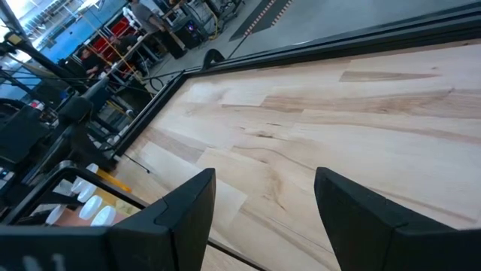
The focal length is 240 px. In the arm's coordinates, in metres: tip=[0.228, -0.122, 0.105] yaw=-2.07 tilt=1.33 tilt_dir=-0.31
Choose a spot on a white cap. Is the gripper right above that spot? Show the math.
White cap: at (92, 204)
Spot straight below the gripper: (360, 270)
Gap right in the picture ≈ -0.216 m
Gap up in the picture ≈ 0.083 m
Picture right, in the arm's axes = (cos(yaw), sin(yaw)) = (cos(-2.07), sin(-2.07)) = (-0.479, -0.878)
Picture up, in the arm's axes = (-sin(yaw), cos(yaw)) = (0.878, -0.479)
Move = gap right × picture right + gap up × picture up = -0.216 × (-0.479, -0.878) + 0.083 × (0.878, -0.479) = (0.176, 0.150) m
Goal = tip + move = (0.228, -0.122) + (0.176, 0.150) = (0.404, 0.028) m
Distance to move = √(0.176² + 0.150²) = 0.231 m
Lined up (within 0.02 m)? 0.231 ≥ 0.02, so no
